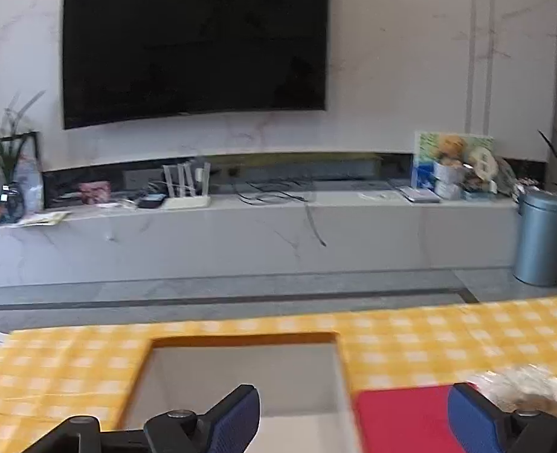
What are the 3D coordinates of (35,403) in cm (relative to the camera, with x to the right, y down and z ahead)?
(-33.8, 22.0, 51.3)

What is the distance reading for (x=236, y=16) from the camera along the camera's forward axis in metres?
1.681

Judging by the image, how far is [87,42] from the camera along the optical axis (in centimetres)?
169.5

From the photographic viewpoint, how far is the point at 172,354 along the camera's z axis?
0.464 meters

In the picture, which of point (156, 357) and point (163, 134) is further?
point (163, 134)

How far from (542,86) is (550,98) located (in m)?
0.075

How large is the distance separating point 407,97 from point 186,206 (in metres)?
1.038

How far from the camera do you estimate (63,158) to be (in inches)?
76.33

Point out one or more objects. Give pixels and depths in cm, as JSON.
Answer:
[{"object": "low cabinet", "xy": [206, 239], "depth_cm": 179.3}, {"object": "yellow checked tablecloth", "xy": [472, 335], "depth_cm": 62.7}, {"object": "open cardboard box", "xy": [236, 365], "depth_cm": 46.7}, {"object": "red box", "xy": [411, 444], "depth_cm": 29.5}, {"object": "grey bin", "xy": [542, 239], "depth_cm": 160.6}]

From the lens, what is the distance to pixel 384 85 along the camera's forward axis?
6.103ft

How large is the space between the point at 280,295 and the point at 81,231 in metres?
0.881

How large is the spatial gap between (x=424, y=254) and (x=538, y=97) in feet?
3.216

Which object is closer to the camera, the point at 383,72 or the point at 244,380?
the point at 244,380

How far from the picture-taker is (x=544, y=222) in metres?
1.585

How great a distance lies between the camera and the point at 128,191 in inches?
78.26

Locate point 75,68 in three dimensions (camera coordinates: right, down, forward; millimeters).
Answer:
(-887, -691, 1725)

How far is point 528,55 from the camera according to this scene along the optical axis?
179.4 centimetres

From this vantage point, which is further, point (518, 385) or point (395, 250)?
point (395, 250)
